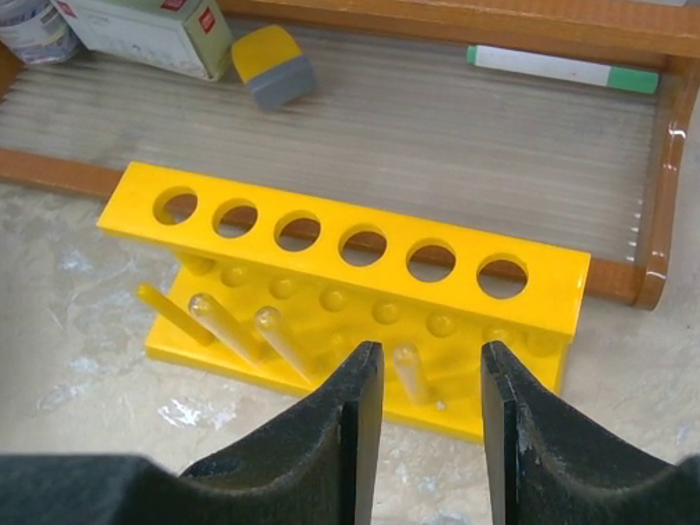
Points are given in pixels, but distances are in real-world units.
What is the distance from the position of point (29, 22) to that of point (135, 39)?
0.075m

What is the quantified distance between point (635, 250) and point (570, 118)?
0.104 meters

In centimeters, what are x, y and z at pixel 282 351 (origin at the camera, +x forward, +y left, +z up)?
(28.9, 3.1, -4.2)

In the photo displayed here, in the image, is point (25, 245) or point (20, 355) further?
point (25, 245)

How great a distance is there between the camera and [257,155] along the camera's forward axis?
16.38 inches

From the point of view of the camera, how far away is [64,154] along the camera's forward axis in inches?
17.19

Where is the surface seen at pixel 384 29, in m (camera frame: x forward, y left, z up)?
(0.429, -0.026, 0.164)

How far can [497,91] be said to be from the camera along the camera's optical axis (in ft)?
1.318

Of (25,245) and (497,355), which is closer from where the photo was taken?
(497,355)

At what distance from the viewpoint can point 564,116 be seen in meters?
0.384

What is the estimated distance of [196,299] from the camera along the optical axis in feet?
0.903

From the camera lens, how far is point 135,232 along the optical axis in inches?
11.76

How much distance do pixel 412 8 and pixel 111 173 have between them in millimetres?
249

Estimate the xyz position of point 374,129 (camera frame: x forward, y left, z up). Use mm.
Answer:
(409, -18, 89)

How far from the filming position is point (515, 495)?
8.1cm

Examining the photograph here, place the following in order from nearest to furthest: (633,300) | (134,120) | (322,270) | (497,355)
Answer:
(497,355), (322,270), (633,300), (134,120)

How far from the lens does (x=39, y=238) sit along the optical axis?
424 millimetres

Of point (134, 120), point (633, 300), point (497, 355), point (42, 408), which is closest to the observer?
point (497, 355)

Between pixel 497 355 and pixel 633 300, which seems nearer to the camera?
pixel 497 355

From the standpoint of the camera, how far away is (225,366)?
340mm

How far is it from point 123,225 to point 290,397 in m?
0.124

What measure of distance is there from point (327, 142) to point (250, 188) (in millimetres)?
125

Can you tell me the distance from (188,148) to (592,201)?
0.884ft
